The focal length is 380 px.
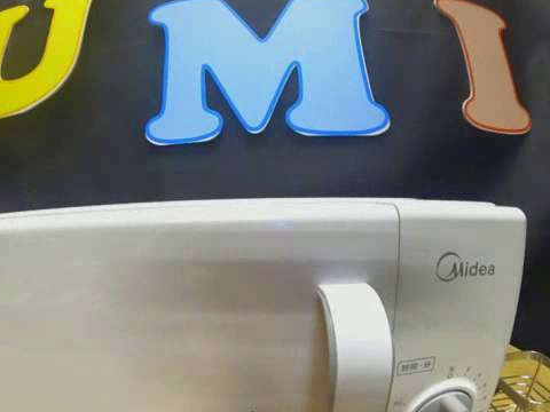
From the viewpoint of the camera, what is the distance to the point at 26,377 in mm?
127

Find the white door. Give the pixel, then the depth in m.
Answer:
(78, 348), 0.130 m

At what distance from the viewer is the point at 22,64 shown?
1.640 feet

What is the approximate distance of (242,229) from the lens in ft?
0.449

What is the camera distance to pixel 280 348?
137 millimetres

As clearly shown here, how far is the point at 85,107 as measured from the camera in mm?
504

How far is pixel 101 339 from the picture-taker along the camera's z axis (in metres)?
0.131

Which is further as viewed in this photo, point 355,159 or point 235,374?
point 355,159

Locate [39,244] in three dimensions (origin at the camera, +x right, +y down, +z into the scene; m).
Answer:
(-0.094, 0.014, 0.129)

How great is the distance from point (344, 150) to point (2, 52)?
63.3 centimetres

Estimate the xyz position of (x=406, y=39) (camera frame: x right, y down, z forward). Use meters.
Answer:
(0.207, -0.311, 0.515)

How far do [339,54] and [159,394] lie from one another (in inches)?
21.13

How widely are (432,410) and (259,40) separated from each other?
1.803ft

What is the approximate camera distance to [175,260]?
0.134 meters

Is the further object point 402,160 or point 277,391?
point 402,160

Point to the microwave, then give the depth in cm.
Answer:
(147, 348), 13.2 cm

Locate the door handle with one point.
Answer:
(359, 377)

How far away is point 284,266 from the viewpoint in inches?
5.43

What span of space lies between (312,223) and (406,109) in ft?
1.463
